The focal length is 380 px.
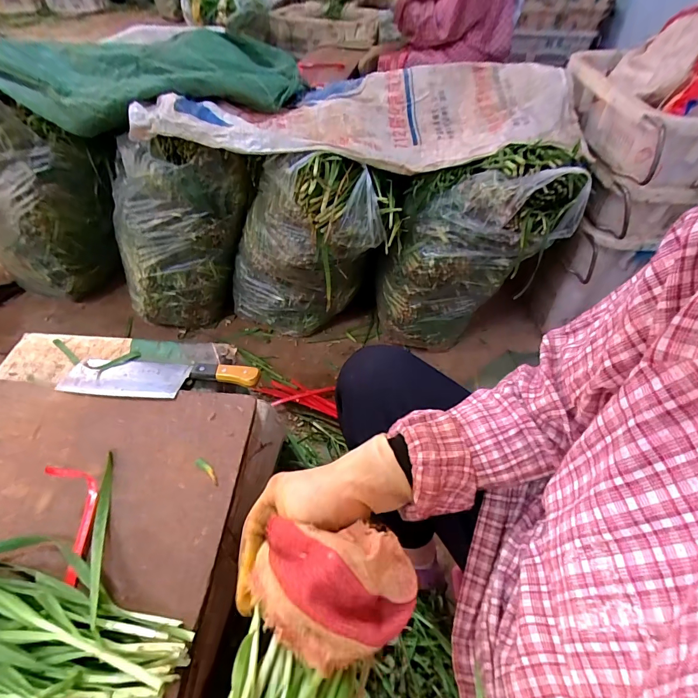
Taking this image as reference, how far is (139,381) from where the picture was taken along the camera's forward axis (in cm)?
52.8

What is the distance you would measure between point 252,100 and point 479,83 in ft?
1.690

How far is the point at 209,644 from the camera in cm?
47.4

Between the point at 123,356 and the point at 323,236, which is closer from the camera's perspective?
the point at 123,356

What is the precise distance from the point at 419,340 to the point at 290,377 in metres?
0.352

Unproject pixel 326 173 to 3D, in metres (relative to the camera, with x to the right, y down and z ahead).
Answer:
(-0.045, -0.357, 0.767)

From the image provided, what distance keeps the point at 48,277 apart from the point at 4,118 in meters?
0.399

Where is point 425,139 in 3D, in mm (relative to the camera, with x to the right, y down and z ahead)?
(170, -465, 839)

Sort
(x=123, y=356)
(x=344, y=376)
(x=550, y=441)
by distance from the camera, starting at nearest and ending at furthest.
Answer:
(x=550, y=441)
(x=344, y=376)
(x=123, y=356)

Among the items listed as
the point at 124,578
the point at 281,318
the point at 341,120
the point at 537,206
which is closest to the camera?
the point at 124,578

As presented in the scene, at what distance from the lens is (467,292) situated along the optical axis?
87.6 cm

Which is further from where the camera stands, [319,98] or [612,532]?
[319,98]

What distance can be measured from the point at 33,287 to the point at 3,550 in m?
1.009

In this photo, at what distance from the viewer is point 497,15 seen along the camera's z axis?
1.318m

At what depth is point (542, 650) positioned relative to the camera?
0.265 metres

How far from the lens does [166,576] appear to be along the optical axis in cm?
37.8

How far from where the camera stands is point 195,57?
2.832 ft

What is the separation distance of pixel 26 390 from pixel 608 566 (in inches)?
25.99

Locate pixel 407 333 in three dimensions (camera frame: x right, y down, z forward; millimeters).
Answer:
(149, -40, 958)

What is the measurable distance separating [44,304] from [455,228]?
1.160 metres

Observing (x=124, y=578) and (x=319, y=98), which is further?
(x=319, y=98)

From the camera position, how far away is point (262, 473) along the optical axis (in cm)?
65.3

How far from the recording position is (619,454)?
226 mm
